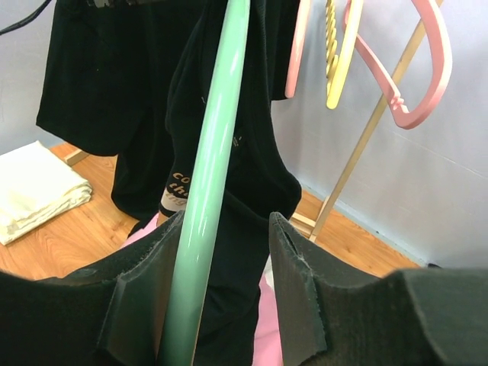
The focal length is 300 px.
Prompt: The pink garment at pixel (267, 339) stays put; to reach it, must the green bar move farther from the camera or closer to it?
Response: farther

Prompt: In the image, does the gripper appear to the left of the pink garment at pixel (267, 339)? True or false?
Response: true

